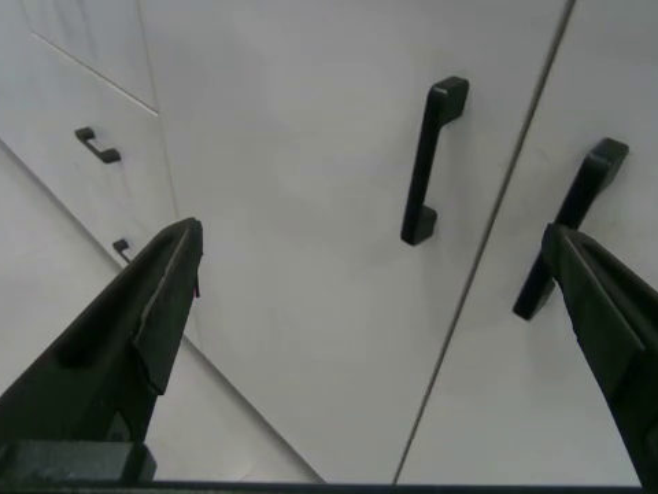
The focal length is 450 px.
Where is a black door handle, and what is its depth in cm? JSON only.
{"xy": [448, 91], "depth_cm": 21.6}
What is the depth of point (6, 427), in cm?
6.6
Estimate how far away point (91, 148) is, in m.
0.631
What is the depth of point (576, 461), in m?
0.279
